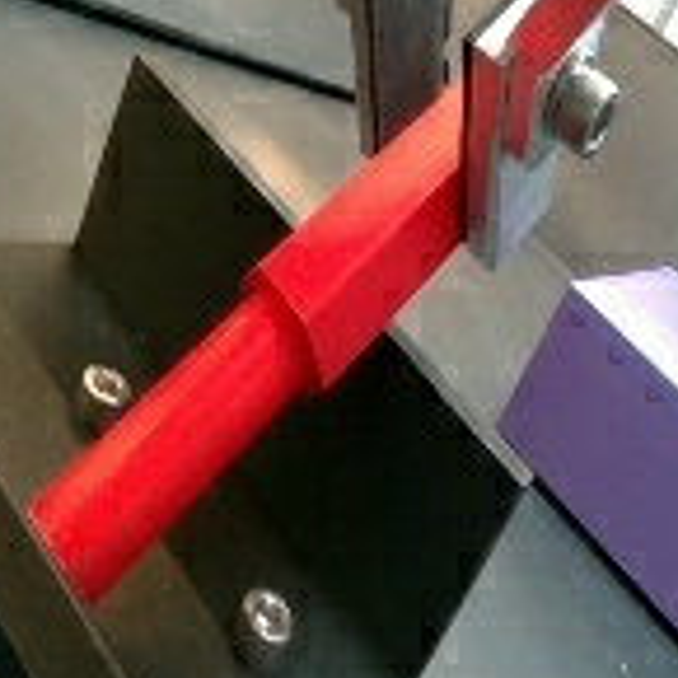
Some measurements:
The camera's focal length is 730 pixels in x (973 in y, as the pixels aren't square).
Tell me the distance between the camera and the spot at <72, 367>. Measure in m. 0.161 m
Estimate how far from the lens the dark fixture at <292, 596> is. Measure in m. 0.148 m
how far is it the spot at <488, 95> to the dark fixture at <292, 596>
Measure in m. 0.082 m
